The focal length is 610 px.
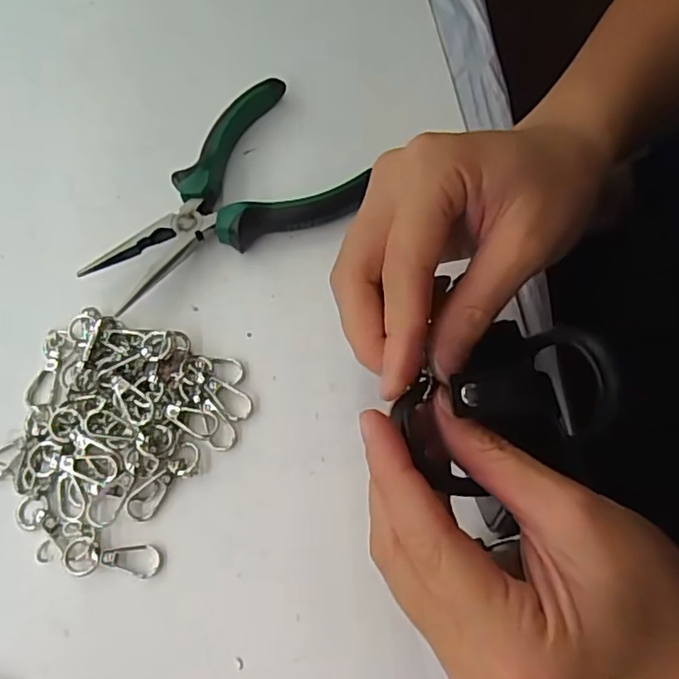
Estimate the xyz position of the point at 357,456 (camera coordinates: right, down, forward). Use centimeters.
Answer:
(0.8, 5.4, 27.8)

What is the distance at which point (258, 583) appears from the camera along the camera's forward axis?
0.26m

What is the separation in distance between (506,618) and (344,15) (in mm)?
364

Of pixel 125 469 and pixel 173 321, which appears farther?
pixel 173 321

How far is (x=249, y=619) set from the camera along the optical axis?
25.5cm

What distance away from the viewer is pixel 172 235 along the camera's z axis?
1.018 feet

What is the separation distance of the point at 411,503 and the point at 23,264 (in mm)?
249

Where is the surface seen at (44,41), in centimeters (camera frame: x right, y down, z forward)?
(-18.5, -18.7, 37.9)

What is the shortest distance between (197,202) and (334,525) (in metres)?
0.17

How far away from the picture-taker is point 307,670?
0.808 feet

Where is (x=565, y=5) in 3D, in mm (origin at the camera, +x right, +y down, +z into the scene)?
(319, -471, 844)

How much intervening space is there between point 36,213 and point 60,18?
0.15 meters

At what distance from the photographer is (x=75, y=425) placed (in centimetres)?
27.4

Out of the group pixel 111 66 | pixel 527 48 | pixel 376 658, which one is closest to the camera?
pixel 376 658

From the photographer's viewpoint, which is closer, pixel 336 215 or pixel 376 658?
pixel 376 658

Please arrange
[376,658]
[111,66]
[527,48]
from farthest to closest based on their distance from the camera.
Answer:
1. [527,48]
2. [111,66]
3. [376,658]

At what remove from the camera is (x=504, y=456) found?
19.5 cm

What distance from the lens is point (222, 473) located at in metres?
0.28

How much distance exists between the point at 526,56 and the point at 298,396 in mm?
791

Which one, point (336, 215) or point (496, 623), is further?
point (336, 215)

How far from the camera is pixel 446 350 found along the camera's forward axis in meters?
0.21

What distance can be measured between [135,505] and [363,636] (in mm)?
113

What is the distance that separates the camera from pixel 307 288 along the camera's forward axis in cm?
30.9
